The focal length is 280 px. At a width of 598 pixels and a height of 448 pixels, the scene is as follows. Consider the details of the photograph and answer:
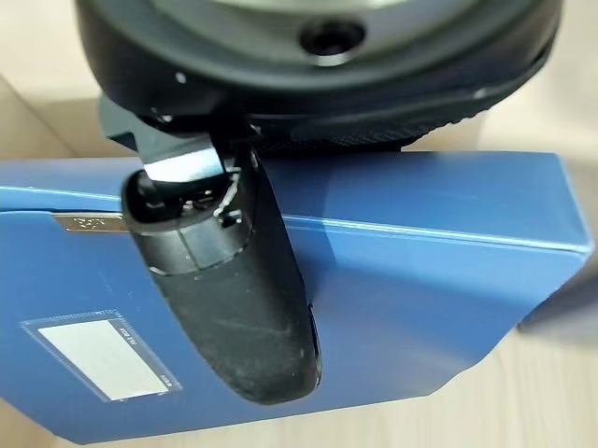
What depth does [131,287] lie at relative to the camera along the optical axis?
107 millimetres

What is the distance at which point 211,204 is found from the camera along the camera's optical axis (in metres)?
0.05

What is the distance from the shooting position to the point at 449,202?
0.294 feet

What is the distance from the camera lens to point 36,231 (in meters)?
0.09

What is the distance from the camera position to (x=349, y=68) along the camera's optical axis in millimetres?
49

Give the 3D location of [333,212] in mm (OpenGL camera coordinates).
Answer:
(11, 6, -86)

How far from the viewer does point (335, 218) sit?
8.5cm

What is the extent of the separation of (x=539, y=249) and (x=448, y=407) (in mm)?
269

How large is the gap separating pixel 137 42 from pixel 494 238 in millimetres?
97

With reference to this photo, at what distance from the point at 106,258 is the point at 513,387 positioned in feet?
1.23

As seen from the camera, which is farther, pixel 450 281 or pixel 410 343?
pixel 410 343

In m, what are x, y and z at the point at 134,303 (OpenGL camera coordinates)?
(-0.064, -0.028, -0.112)

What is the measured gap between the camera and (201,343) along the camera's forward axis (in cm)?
7.0

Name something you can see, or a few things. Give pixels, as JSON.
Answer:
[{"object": "white label", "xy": [98, 358]}]

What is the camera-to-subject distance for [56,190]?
0.08 m

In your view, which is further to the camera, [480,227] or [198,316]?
[480,227]

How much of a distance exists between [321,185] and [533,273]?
0.08 metres
